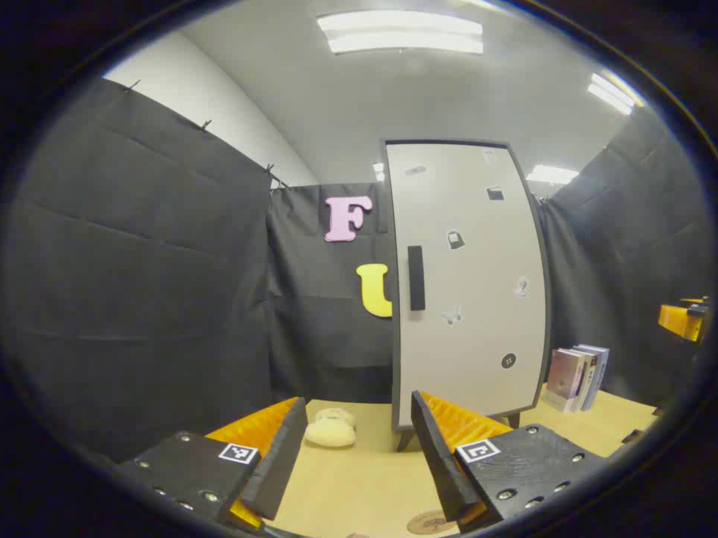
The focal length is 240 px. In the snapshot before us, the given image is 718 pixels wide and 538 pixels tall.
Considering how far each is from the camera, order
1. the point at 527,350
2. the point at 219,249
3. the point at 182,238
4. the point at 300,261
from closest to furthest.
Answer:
the point at 527,350 < the point at 182,238 < the point at 219,249 < the point at 300,261

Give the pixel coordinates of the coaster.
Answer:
(428, 522)

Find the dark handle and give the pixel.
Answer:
[416, 278]

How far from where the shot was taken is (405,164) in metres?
0.621

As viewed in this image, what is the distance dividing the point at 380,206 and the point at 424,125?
5.922ft

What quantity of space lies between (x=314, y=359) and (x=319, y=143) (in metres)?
3.041

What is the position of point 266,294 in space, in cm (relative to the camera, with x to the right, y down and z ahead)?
(-54.2, 17.3, 132.3)

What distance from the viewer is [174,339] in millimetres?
701

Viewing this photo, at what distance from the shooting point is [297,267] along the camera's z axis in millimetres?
1374

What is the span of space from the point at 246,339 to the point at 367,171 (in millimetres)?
3286

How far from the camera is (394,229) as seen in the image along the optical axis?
1.909ft

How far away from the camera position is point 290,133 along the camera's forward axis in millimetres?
2627

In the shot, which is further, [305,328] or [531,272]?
[305,328]

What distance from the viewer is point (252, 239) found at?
1336mm

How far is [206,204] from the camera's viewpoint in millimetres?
1013

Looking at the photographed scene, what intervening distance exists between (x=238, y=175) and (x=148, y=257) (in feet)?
2.864

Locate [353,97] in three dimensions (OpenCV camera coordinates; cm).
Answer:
(-3.9, -216.4, 200.4)

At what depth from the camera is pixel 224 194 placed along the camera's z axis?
1155 millimetres

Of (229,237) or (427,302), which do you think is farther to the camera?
(229,237)

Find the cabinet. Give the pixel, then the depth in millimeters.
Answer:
[467, 284], 524 millimeters

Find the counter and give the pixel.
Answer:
(351, 486)
